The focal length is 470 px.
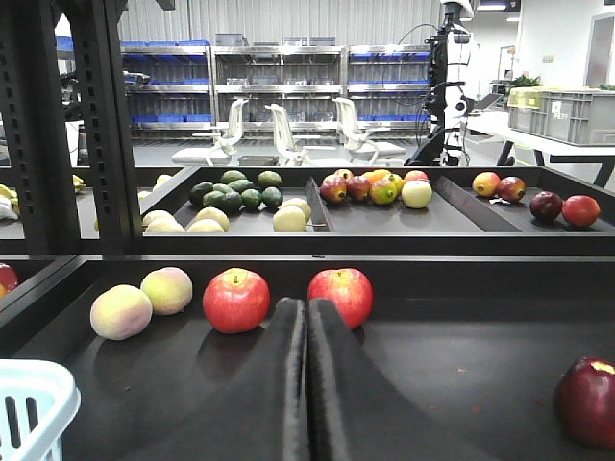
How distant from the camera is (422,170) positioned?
5.144 ft

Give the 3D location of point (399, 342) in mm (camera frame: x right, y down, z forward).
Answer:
(136, 182, 684)

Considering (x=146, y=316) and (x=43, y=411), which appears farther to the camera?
(x=146, y=316)

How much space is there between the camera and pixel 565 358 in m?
0.642

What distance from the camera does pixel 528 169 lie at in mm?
1563

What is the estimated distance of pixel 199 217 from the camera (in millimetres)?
1052

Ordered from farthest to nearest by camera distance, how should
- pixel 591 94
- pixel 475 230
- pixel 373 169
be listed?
1. pixel 591 94
2. pixel 373 169
3. pixel 475 230

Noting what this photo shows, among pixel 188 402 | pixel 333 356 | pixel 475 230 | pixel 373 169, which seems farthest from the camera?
pixel 373 169

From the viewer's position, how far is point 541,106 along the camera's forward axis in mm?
2266

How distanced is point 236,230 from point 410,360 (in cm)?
62.8

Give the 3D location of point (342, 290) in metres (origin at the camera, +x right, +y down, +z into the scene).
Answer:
(0.055, 0.108, 0.684)

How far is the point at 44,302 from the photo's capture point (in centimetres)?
68.8

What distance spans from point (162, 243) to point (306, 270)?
29.5cm

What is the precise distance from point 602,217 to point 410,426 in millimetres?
1362

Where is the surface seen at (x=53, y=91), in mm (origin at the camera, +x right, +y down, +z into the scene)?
(-425, -210, 817)

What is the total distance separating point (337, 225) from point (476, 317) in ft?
1.629

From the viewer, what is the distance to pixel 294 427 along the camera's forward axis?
2.62 inches

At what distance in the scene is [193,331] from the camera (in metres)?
0.716

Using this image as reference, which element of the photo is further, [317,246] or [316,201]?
[316,201]

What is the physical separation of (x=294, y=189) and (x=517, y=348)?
1006 mm

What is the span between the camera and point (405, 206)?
1366mm

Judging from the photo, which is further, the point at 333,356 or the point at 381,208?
the point at 381,208

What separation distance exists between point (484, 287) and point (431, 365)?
0.789 ft
